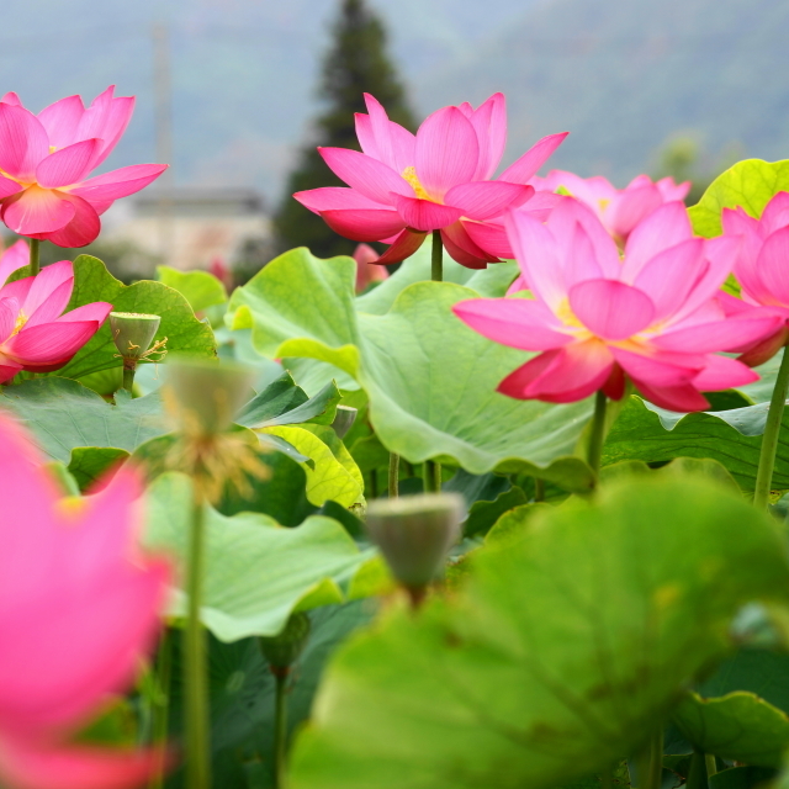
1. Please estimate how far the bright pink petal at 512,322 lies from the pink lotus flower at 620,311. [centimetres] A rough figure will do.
Approximately 8 cm.
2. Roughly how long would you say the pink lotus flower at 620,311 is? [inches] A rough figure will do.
Roughly 9 in at its longest.
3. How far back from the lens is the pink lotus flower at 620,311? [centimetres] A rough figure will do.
118 cm.
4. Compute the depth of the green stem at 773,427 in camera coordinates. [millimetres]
Roughly 1344 mm from the viewpoint.
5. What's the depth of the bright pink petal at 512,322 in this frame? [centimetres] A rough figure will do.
Approximately 121 cm.
